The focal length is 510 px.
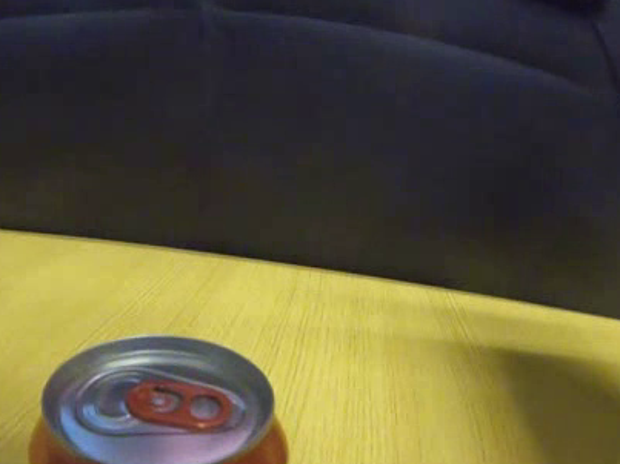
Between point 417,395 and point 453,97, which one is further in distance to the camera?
point 453,97

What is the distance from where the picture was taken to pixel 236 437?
9.2 cm

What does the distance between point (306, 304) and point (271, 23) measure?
0.272 meters

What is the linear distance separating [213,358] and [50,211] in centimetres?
48.1

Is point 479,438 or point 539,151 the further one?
point 539,151

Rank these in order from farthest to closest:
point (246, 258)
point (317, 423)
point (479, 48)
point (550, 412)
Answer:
point (246, 258) → point (479, 48) → point (550, 412) → point (317, 423)

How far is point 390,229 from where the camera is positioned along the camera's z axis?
471 millimetres

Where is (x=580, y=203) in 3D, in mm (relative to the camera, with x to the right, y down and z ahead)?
(261, -43, 420)

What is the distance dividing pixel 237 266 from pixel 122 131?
19.4 cm

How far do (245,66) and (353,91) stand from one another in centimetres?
9.0

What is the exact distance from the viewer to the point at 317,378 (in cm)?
31.5

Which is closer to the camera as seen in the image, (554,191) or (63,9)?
(63,9)

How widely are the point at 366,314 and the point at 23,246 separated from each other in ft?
1.274

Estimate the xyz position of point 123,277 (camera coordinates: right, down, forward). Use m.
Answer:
(-0.176, 0.047, 0.444)

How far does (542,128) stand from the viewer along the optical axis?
38.5cm

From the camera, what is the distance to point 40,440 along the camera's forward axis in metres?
0.086

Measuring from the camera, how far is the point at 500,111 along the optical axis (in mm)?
384

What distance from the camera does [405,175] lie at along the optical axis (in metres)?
0.435

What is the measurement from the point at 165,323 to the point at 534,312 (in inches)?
14.89

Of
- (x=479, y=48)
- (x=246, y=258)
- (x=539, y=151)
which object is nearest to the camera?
(x=479, y=48)

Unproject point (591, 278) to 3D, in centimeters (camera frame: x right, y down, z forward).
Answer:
(30.7, 3.7, 46.8)

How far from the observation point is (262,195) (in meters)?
0.469

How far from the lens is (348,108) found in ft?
1.330
